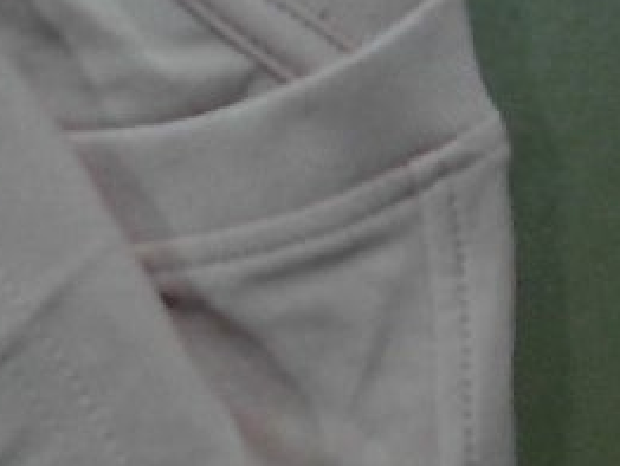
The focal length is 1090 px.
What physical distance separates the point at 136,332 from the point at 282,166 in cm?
3.0

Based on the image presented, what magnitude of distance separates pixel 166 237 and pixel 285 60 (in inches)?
1.14

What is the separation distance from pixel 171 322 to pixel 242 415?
16 mm

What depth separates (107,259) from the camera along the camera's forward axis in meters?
0.145

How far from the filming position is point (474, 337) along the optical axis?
146 mm

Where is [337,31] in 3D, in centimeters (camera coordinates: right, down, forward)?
(0.4, -2.7, 14.8)

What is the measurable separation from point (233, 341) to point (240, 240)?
0.045 ft

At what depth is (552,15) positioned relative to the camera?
0.149 meters

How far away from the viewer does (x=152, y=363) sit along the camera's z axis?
14.5cm

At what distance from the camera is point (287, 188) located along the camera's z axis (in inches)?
5.81

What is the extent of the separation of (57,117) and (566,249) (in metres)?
0.072

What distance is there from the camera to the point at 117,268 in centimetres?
14.5

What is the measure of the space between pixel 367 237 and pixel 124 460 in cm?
4.4

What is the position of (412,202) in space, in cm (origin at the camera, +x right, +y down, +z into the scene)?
(1.4, -0.4, 14.7)

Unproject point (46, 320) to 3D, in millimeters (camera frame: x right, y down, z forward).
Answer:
(-35, 12, 146)

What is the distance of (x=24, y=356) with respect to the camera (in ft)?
0.479

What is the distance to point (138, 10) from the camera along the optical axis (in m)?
0.150

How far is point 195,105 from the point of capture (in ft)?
0.490
